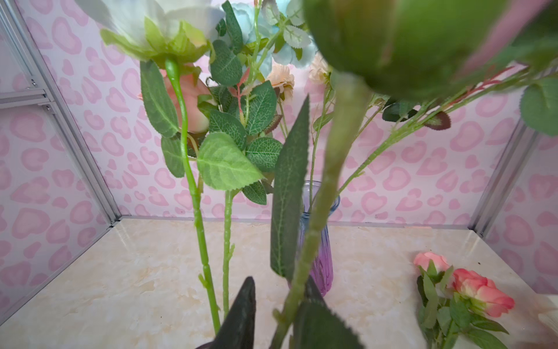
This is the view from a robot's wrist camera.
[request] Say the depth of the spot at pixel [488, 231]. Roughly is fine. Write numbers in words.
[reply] Fifty-four centimetres.
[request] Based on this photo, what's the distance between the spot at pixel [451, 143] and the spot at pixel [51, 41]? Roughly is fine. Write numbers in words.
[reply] One hundred four centimetres.
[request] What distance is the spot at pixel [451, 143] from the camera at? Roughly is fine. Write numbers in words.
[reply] Forty-nine centimetres.
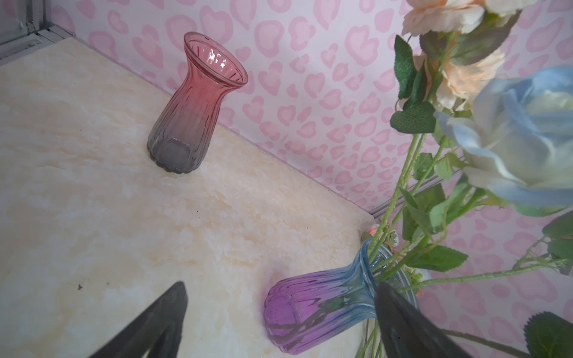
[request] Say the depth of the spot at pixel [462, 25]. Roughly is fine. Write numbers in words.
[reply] Thirteen centimetres.
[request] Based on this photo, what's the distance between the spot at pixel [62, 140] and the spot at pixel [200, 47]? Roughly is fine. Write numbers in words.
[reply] Twenty-five centimetres.
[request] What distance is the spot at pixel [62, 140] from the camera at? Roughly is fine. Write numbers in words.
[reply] Thirty centimetres.
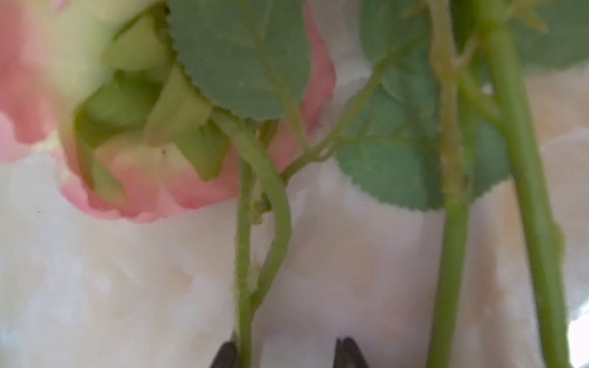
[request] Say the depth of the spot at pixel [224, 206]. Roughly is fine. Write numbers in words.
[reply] Eleven centimetres.
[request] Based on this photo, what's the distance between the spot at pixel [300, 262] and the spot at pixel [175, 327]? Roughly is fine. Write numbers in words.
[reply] Four centimetres.
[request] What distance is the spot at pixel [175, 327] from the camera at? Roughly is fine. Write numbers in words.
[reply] Twelve centimetres.
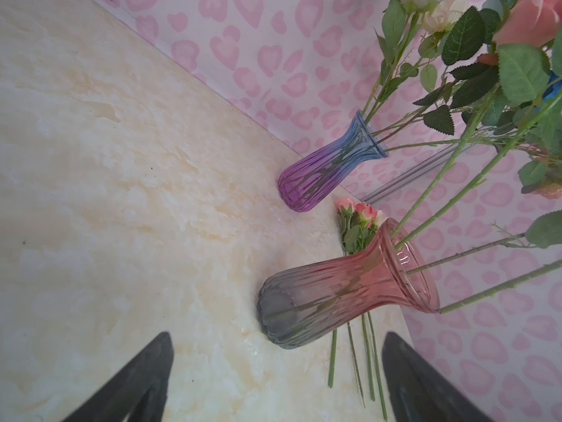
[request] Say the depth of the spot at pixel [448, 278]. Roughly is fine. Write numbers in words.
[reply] Seventy-three centimetres.
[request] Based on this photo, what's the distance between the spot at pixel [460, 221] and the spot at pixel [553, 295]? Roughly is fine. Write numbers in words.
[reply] Twenty-five centimetres.
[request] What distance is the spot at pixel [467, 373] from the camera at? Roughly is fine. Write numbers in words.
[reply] Sixty-four centimetres.
